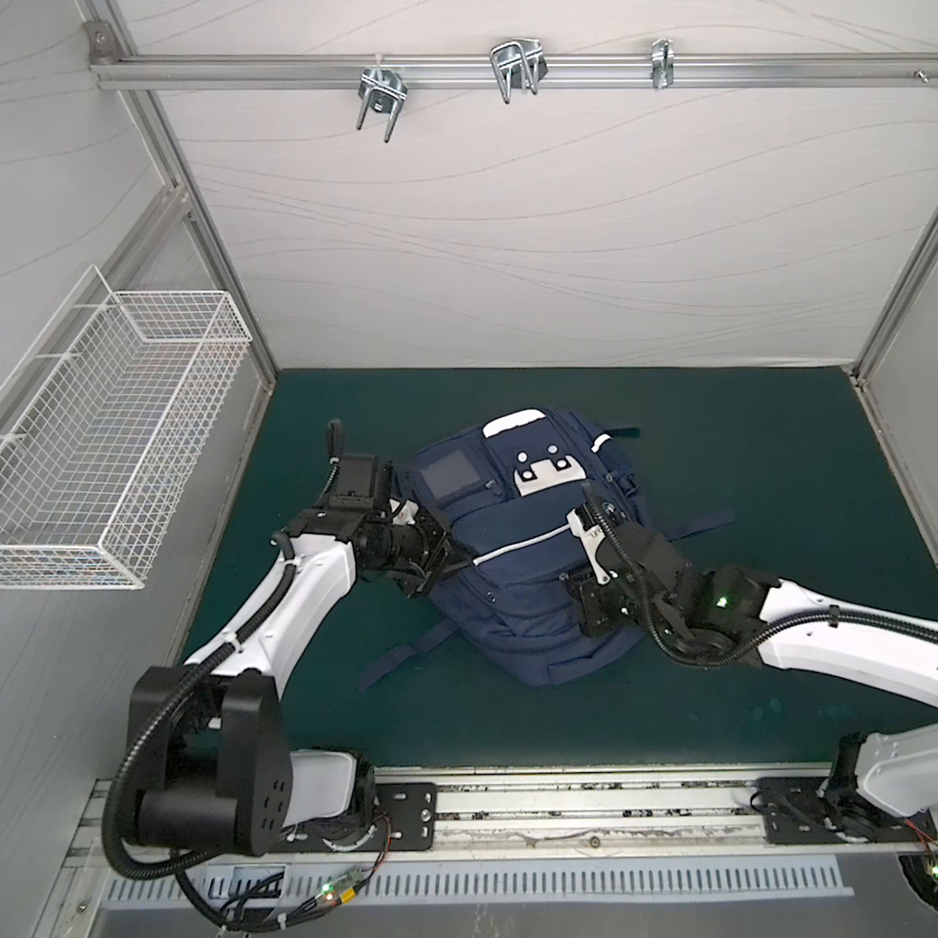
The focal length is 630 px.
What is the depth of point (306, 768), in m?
0.549
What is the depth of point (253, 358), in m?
1.205
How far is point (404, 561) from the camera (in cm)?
73.0
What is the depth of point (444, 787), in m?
0.786
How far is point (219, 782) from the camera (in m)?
0.424
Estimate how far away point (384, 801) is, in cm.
76.0
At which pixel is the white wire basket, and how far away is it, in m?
(131, 383), 0.776 m
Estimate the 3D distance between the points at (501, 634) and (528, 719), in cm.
12.0
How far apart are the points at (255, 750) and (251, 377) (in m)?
0.960
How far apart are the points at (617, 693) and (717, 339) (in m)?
0.689
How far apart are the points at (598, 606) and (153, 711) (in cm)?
42.6
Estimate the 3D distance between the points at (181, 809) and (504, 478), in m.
0.621
